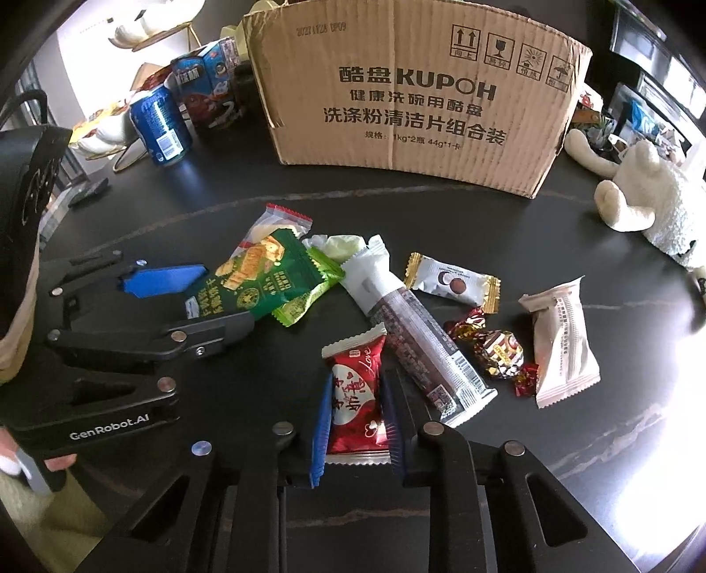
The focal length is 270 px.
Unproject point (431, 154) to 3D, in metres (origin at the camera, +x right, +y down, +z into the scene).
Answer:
(0.057, -0.115, 0.181)

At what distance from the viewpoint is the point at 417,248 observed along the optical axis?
0.559ft

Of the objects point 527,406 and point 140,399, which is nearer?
point 140,399

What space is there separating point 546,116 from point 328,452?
0.24 m

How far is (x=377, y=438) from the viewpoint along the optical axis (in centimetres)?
10.5

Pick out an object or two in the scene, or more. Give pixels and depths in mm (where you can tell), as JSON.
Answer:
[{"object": "blue can", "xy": [161, 125], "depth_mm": 214}, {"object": "plush toy", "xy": [639, 194]}, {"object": "long bar packet", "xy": [419, 334], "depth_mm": 126}, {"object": "red candy packet", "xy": [355, 396], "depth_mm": 110}, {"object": "white cookie packet", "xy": [454, 282], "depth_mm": 146}, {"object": "beige packet", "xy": [561, 339], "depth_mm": 115}]

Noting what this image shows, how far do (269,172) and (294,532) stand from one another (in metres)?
0.27

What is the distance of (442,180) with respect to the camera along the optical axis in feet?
0.67

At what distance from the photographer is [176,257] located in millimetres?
183

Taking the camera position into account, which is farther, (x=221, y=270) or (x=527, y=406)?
(x=221, y=270)

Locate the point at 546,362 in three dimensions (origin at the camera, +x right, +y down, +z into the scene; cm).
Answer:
(10.2, 3.2, 11.8)

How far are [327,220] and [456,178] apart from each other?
0.11m

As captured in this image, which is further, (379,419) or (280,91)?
(280,91)

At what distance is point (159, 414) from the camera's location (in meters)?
0.07

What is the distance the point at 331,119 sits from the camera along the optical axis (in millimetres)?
170

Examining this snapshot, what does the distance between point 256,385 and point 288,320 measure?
0.04 meters

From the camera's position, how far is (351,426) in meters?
0.11

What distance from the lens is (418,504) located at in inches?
4.05
